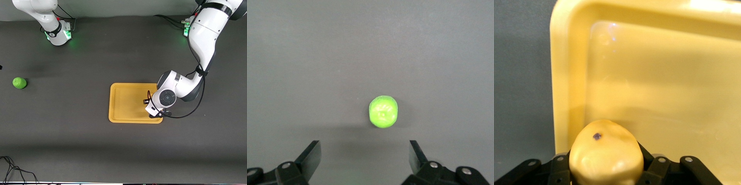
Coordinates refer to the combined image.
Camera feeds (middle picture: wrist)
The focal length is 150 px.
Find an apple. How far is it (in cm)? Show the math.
Position in the image: (383, 112)
Edge pixels: (383, 95), (383, 128)
Span in the image = 128 − 95 = 33 px
Physical span ≈ 7.2 cm
Depth = focal length × physical span / span in the image = 150 × 7.2 / 33 = 32.7 cm
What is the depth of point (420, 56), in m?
0.36
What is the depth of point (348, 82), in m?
0.39
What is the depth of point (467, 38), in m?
0.35
